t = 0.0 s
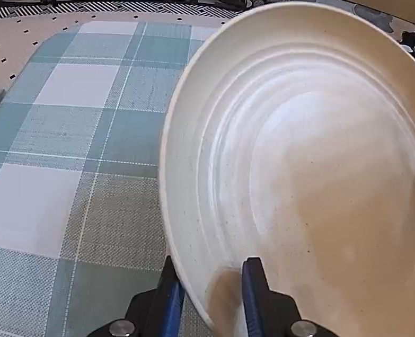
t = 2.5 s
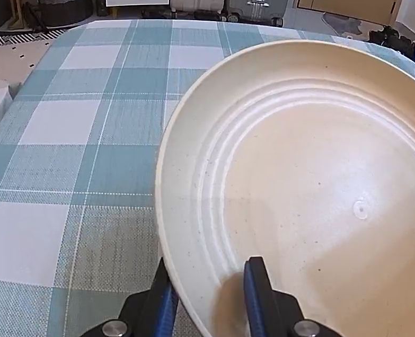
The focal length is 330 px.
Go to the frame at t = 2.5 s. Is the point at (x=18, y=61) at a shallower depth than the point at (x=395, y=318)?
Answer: nope
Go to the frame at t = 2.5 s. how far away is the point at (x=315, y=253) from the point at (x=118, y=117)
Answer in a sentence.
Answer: From the point at (x=118, y=117) to the point at (x=315, y=253) it is 28.1 cm.
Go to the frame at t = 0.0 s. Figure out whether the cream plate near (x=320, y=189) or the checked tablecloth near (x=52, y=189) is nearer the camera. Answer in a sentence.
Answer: Of the checked tablecloth near (x=52, y=189) and the cream plate near (x=320, y=189), nearest the camera position is the cream plate.
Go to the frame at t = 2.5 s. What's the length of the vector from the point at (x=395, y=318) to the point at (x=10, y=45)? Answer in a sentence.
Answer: Taking depth into account, the point at (x=395, y=318) and the point at (x=10, y=45) are 205.4 cm apart.
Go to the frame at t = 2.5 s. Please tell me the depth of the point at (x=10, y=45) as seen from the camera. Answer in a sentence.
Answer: The depth of the point at (x=10, y=45) is 155.5 cm.
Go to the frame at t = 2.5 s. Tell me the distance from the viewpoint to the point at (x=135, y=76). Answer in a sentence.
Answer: Measured from the camera, the point at (x=135, y=76) is 43.0 cm away.
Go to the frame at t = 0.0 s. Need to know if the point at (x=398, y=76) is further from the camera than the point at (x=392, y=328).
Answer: yep
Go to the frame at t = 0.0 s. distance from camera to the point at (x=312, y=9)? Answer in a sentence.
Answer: The point at (x=312, y=9) is at a depth of 16.3 cm.
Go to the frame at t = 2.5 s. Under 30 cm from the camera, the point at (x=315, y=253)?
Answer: yep
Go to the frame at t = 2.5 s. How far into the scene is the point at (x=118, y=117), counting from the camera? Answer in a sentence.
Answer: Relative to the camera, the point at (x=118, y=117) sits at a depth of 36.4 cm.
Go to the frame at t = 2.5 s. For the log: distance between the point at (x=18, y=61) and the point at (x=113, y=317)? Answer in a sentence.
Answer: The Euclidean distance from the point at (x=18, y=61) to the point at (x=113, y=317) measures 166.6 cm.
